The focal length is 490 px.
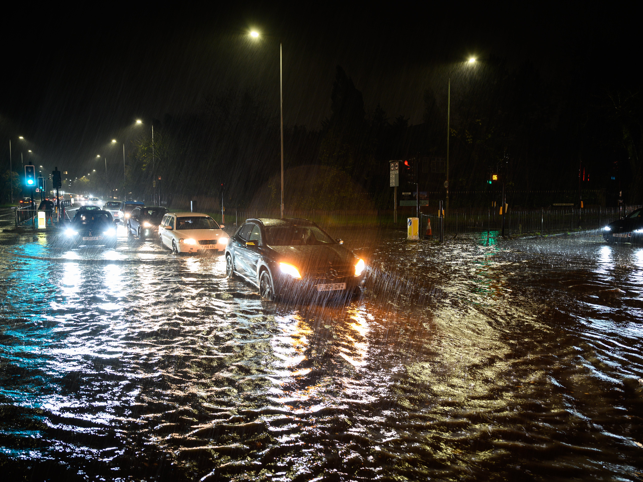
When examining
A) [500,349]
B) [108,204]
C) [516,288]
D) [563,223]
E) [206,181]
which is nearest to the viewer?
[500,349]

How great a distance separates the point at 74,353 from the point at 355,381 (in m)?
3.59

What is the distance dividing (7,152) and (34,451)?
88687mm

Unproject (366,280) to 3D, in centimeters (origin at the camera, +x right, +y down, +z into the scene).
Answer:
(110, 97, 1213)

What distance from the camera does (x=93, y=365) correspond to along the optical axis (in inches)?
229

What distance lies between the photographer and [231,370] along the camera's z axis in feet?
18.5

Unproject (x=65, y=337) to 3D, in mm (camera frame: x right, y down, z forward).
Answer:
(-3606, 1355, 6950)

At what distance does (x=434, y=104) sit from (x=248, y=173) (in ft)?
83.2

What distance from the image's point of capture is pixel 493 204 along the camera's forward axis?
3406 centimetres

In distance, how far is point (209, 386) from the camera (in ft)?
16.8

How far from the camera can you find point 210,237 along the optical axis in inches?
670

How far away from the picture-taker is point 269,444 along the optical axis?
12.7 ft

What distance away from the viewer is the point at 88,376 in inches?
214

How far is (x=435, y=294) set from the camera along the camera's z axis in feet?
33.8

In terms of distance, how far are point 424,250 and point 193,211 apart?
1231 inches

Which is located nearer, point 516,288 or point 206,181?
point 516,288

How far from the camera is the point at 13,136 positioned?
6941 centimetres

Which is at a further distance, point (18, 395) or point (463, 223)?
point (463, 223)

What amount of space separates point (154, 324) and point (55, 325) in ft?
4.89

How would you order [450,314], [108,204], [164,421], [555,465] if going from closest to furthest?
[555,465] < [164,421] < [450,314] < [108,204]

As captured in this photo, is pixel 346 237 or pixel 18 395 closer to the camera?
pixel 18 395

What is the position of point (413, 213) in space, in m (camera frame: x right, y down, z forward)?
(8.13, -2.42, 43.55)

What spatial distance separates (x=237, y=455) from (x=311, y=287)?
5462 millimetres
